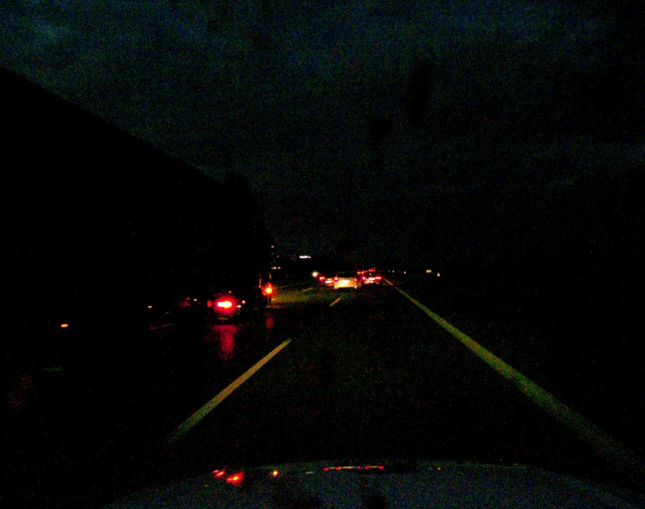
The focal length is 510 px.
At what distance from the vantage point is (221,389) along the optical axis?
21.6 ft

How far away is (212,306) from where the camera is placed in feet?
46.8

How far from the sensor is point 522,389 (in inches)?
236

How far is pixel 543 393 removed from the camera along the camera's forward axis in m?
5.85

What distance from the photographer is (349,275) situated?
34987mm

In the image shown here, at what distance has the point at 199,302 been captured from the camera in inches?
563

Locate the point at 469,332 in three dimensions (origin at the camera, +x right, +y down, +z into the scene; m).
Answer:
(3.53, 1.82, 11.64)

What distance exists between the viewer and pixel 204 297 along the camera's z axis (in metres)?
14.6

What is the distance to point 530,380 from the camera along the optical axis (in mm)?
6432

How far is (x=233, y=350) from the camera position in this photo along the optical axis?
994cm
